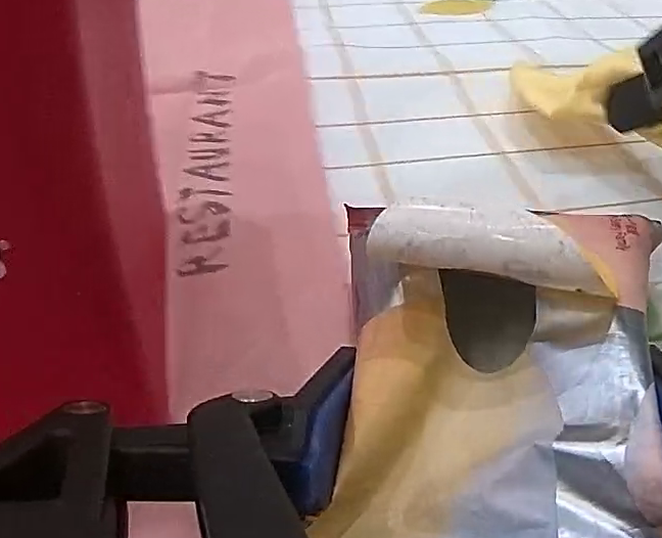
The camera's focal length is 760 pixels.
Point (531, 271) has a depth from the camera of 12.8 cm.
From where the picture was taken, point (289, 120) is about 32.3 cm away.
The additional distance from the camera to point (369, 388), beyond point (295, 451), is 2.0 cm.
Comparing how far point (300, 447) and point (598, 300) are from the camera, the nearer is point (300, 447).
